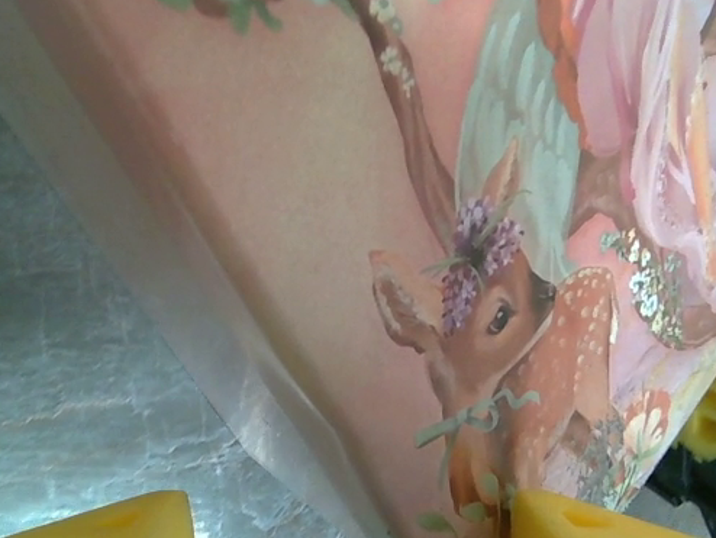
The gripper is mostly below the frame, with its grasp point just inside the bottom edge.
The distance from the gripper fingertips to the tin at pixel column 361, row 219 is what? Around 2.1 in to the tin at pixel column 361, row 219.
